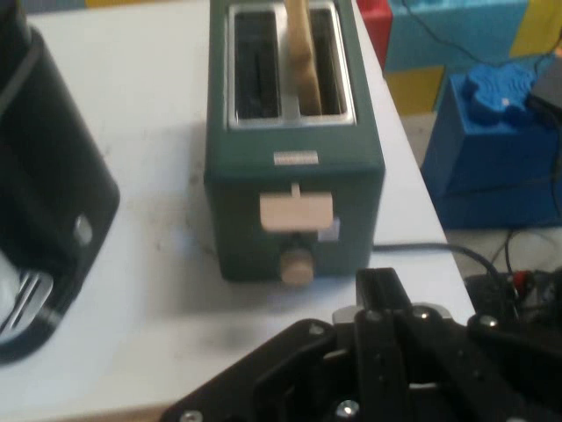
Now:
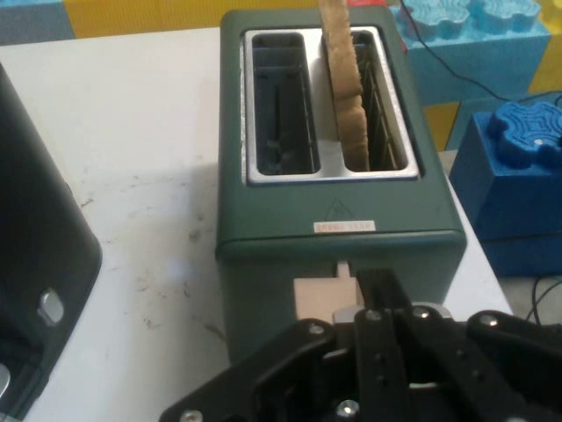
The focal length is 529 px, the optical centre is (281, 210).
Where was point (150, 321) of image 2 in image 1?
[159, 245]
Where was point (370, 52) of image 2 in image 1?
[328, 23]
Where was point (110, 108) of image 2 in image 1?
[121, 75]
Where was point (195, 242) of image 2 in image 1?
[194, 184]
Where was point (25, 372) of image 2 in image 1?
[64, 280]
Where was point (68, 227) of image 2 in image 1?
[93, 169]
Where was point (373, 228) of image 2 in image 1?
[317, 161]
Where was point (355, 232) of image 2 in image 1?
[304, 162]
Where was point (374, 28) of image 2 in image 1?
[332, 3]
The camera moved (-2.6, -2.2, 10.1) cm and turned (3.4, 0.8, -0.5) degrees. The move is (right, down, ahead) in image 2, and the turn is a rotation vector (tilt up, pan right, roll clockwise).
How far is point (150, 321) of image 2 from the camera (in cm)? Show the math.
Match in image 1: (159, 245)
Lens distortion: small
Corrected for the turn = (159, 245) rotated by (-3.4, -0.8, 0.5) degrees = (150, 276)
Disparity in y = 276 − 321 = -45 px
Pixels from centre = 276 − 210 = 66 px
Depth = (focal length × move down − pixels from centre × move ahead) ÷ disparity = (529 × (-2.2) − 66 × 10.1) ÷ (-45) = (-1163.8 − 666.6) ÷ (-45) = -1830.4 ÷ (-45) = 40.7 cm
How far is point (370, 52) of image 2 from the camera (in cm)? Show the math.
Match in image 1: (328, 23)
Lens distortion: small
Corrected for the turn = (328, 23) rotated by (-3.4, -0.8, 0.5) degrees = (321, 58)
Disparity in x = 321 − 370 = -49 px
Pixels from centre = 321 − 281 = 40 px
Depth = (focal length × move right − pixels from centre × move ahead) ÷ disparity = (529 × (-2.6) − 40 × 10.1) ÷ (-49) = (-1375.4 − 404) ÷ (-49) = -1779.4 ÷ (-49) = 36.3 cm
